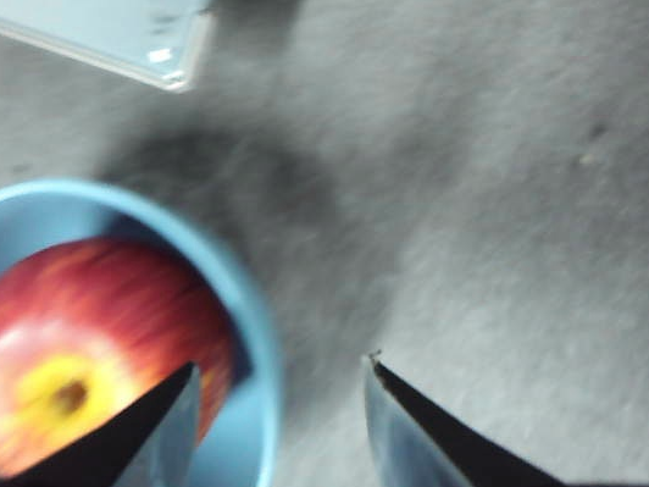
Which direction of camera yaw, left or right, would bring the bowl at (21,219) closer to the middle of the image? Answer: Left.
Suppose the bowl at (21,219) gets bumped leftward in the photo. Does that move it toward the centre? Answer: No.
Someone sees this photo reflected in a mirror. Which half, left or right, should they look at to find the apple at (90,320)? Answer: Right.
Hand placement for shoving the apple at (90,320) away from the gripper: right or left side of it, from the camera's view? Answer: Right.
